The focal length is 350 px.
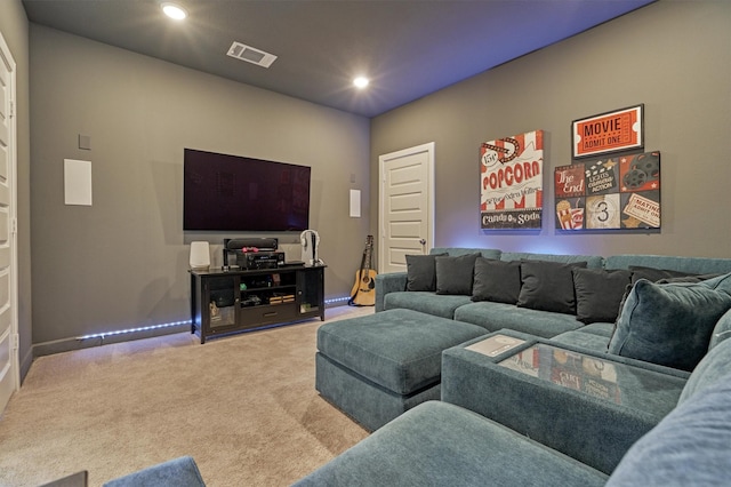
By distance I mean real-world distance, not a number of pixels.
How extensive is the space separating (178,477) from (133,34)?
3719 millimetres

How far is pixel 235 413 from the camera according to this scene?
201 centimetres

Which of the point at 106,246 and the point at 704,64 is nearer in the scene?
the point at 704,64

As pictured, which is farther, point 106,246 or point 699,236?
point 106,246

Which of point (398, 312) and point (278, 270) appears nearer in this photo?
point (398, 312)

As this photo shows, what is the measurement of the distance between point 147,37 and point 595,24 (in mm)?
3925

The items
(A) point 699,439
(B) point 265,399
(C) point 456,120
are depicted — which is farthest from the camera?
(C) point 456,120

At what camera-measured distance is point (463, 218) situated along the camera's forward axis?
4.04 m

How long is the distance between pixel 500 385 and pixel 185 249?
138 inches

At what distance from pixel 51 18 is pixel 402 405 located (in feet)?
13.1

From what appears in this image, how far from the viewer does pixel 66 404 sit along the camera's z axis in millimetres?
2119

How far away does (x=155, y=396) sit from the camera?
7.27 ft

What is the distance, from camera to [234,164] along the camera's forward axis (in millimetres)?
3855

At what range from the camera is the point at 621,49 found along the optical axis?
2.84 metres

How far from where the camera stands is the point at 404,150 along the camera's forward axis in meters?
4.73

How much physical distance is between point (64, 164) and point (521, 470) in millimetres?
3964

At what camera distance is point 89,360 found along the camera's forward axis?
285cm

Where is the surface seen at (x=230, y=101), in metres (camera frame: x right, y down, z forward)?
(-1.56, -1.64, 3.98)

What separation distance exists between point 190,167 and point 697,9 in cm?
442

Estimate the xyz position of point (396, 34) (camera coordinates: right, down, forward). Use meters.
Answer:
(0.28, -1.84, 3.06)

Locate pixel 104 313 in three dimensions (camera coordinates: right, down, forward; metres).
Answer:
(-2.46, 0.66, 3.27)

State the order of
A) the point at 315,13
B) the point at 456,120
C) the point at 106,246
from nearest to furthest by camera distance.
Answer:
the point at 315,13, the point at 106,246, the point at 456,120

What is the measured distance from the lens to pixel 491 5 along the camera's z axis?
267 centimetres
